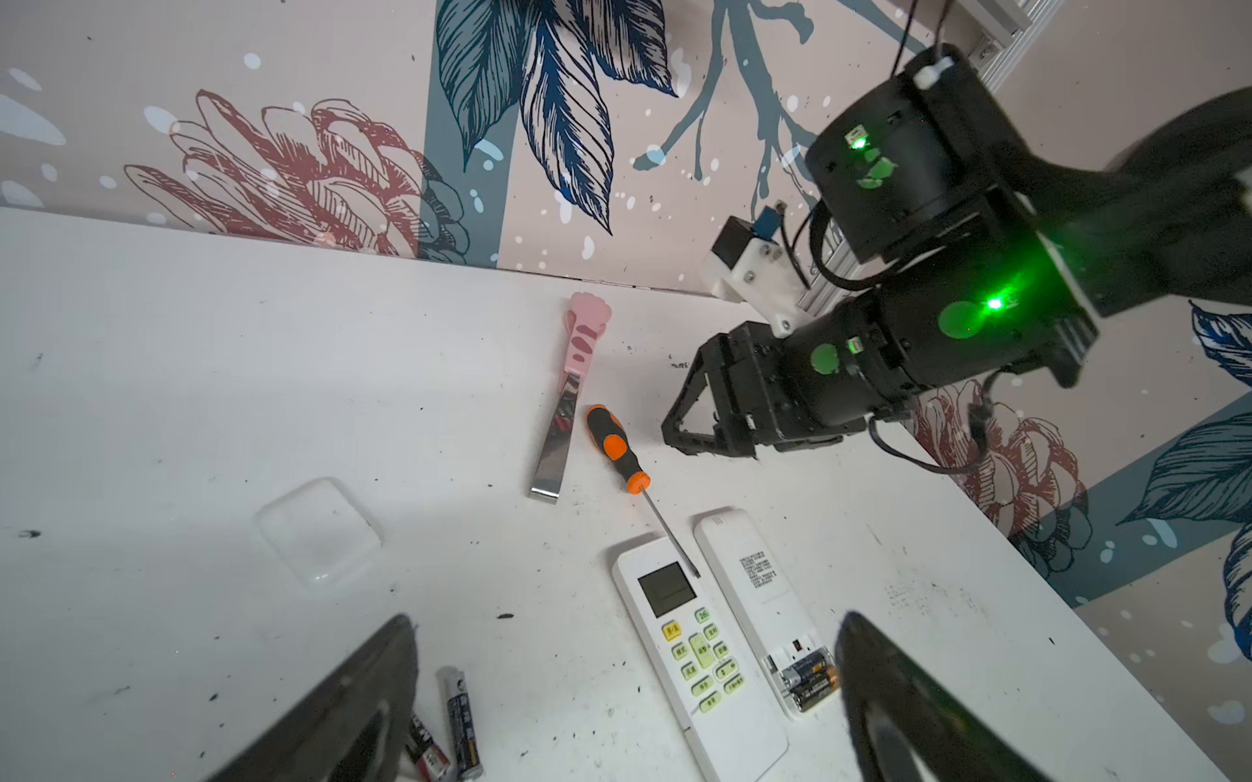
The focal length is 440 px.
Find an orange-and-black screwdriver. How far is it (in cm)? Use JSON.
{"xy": [602, 421], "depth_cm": 36.2}
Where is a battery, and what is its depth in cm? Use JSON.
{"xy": [450, 677], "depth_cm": 22.0}
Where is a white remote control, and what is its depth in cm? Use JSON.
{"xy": [715, 688], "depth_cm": 25.4}
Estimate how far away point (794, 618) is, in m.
0.310
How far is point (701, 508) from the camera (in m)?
0.370
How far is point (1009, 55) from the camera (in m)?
0.559
